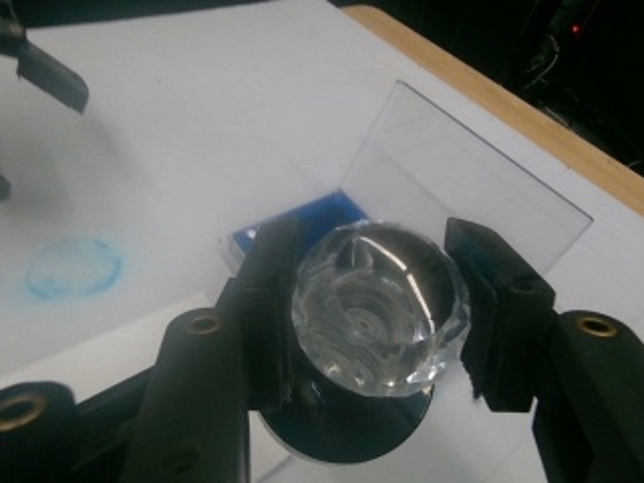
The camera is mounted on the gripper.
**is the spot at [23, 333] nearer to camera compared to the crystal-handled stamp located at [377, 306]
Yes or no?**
no

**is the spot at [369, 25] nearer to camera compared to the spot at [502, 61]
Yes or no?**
yes

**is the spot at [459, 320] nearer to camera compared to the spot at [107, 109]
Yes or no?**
yes

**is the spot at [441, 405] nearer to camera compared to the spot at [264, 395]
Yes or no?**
no

